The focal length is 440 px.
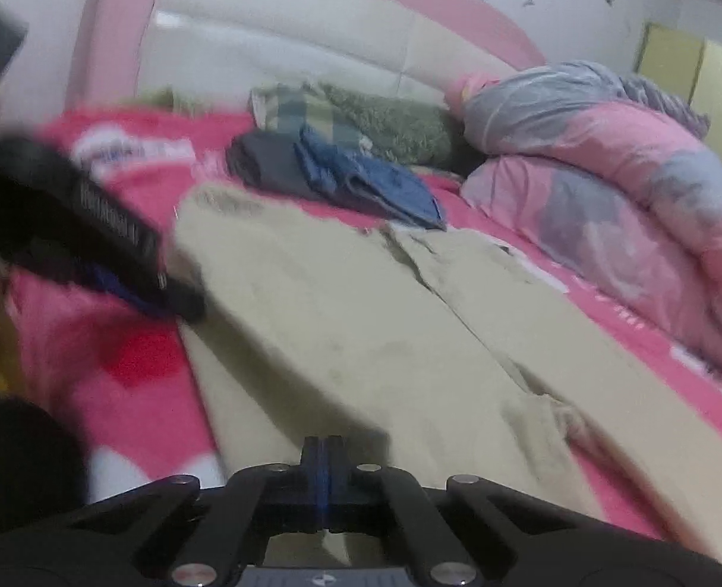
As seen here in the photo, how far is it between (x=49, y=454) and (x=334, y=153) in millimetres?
492

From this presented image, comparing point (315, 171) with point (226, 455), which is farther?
point (315, 171)

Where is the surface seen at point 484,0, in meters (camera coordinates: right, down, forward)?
(0.412, -0.952, 1.166)

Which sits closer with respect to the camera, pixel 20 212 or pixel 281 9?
pixel 20 212

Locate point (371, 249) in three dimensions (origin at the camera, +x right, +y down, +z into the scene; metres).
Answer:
(0.009, -0.040, 0.408)

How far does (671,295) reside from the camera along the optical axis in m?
0.597

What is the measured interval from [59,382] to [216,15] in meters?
0.861

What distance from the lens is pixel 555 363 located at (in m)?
0.327

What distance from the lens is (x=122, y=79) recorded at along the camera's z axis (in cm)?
70.9

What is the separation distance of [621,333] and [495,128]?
19.92 inches

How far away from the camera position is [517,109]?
79.5 cm

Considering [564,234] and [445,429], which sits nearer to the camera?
[445,429]

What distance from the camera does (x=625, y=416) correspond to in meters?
0.294

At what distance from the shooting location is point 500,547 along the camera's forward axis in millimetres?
63

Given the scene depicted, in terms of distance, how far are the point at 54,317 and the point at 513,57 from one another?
149.6cm

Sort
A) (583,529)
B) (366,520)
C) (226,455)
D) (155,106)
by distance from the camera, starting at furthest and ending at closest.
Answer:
1. (155,106)
2. (226,455)
3. (366,520)
4. (583,529)

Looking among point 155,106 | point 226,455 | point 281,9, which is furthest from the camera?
point 281,9

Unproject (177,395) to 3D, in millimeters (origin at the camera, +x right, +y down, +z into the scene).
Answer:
(-85, 46, 190)

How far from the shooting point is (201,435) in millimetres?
175

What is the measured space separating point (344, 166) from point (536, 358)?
1.081ft

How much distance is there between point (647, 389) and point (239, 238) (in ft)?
1.310

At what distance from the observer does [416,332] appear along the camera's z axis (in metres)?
0.293

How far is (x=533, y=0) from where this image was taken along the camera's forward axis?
1.278 metres
